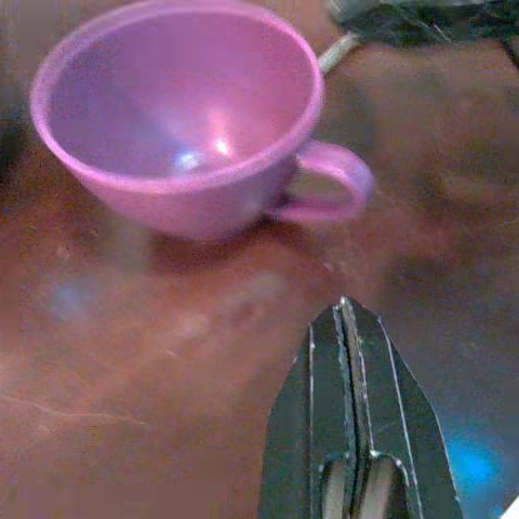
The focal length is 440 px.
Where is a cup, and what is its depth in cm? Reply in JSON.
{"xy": [183, 120], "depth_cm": 20.7}
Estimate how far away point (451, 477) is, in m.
0.064
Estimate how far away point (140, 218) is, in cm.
15.9
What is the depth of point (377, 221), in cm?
20.8
